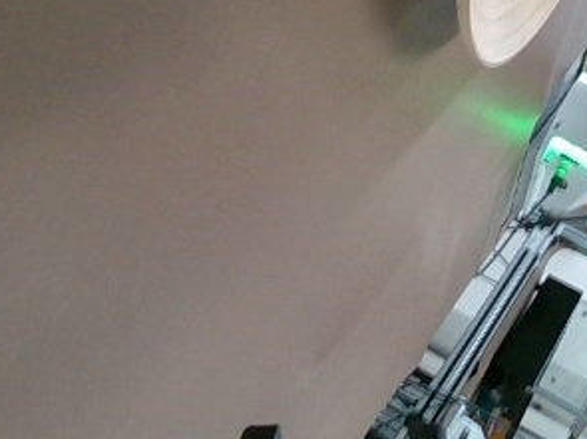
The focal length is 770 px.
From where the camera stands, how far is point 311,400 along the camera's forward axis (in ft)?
2.087

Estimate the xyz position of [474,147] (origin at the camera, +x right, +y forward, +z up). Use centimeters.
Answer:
(17.3, 71.9, 6.8)

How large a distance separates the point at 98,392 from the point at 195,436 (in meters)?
0.132

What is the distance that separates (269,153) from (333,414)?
0.417 m

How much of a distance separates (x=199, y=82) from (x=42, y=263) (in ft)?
0.275

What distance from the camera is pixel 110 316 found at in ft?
1.038

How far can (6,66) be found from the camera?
213 millimetres

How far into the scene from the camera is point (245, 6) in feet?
0.952

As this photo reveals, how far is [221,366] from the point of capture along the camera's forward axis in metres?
0.438

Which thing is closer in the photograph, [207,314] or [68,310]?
[68,310]

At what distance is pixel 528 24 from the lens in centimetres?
51.7

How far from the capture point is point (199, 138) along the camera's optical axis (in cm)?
30.9

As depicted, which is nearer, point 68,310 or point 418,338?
point 68,310

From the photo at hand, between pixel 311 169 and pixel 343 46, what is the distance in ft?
0.233

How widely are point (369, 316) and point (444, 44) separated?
0.267 m

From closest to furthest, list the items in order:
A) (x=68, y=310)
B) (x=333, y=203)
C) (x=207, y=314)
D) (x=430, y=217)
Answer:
1. (x=68, y=310)
2. (x=207, y=314)
3. (x=333, y=203)
4. (x=430, y=217)

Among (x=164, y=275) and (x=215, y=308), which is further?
(x=215, y=308)

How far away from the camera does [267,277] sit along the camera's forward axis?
1.426 ft

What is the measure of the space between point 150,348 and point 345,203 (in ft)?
0.560

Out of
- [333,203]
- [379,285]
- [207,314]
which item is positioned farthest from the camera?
[379,285]

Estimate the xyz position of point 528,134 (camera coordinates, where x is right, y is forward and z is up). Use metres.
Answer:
(0.295, 0.937, 0.107)

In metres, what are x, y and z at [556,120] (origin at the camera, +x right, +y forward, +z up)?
(0.347, 0.980, 0.131)

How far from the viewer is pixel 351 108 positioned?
1.377 ft
